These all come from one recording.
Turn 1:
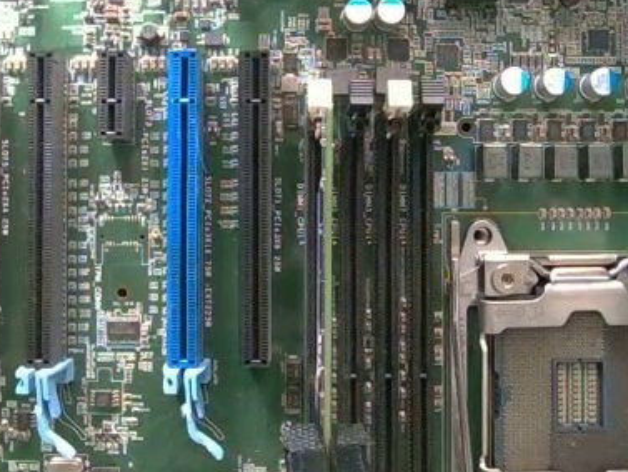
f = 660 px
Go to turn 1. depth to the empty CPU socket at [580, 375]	20.0 centimetres
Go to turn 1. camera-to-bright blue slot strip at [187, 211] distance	18.8 centimetres
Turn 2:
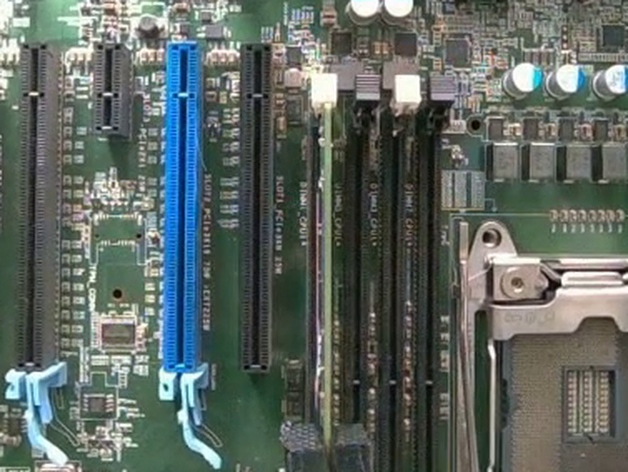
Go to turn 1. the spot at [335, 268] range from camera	19.7 centimetres
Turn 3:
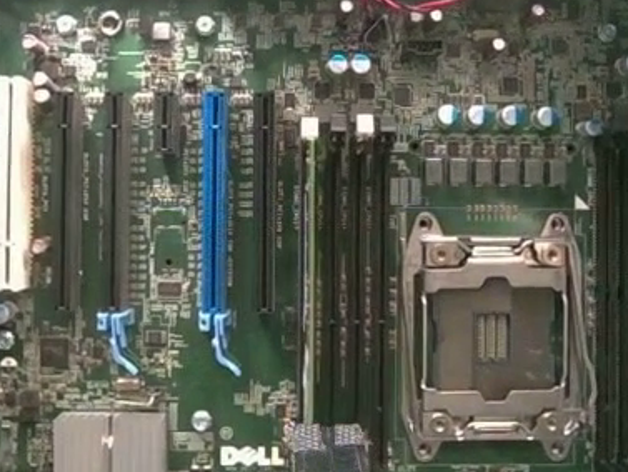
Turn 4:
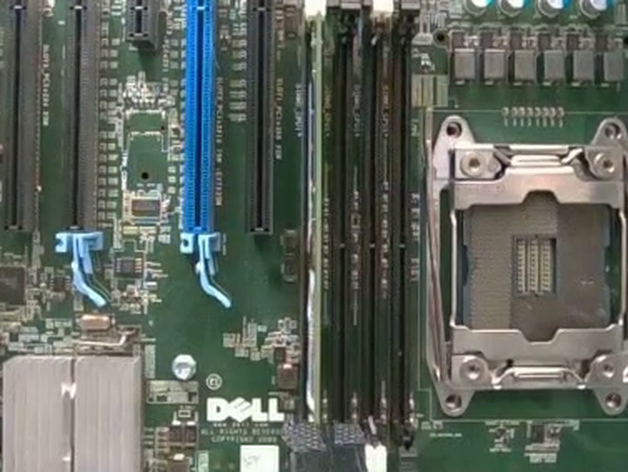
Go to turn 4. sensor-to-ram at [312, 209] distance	22.6 centimetres
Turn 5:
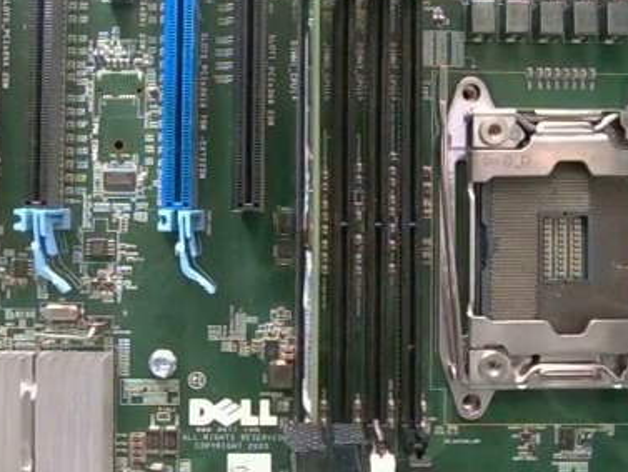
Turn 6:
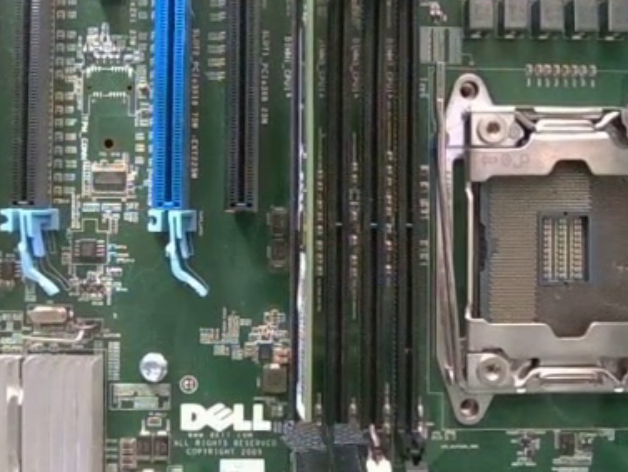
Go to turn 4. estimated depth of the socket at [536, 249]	23.2 centimetres
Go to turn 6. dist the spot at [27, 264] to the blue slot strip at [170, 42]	7.5 centimetres
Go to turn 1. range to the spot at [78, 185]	19.5 centimetres
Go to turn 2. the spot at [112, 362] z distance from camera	19.0 centimetres
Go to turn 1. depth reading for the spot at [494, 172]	19.5 centimetres
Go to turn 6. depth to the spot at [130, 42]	19.3 centimetres
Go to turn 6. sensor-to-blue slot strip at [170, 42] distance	18.6 centimetres
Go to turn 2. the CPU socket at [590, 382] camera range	19.3 centimetres
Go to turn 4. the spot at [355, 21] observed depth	21.5 centimetres
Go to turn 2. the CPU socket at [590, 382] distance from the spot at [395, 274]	6.5 centimetres
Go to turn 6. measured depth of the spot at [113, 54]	19.3 centimetres
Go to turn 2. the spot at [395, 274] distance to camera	19.0 centimetres
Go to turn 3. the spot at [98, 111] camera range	27.3 centimetres
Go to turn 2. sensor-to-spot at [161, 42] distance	18.8 centimetres
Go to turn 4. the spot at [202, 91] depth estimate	22.1 centimetres
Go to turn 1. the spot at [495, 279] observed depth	19.6 centimetres
